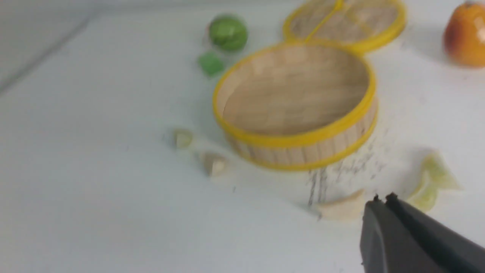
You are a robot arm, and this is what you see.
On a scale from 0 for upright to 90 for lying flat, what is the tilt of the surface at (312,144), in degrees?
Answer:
2°
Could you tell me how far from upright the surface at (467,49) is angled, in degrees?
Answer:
1°
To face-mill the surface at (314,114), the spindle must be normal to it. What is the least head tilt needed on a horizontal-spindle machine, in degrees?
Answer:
87°
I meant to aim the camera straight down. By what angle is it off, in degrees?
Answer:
47°
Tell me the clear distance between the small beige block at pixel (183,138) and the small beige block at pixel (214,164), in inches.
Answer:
1.6 inches
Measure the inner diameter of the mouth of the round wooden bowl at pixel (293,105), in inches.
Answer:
8.2 inches
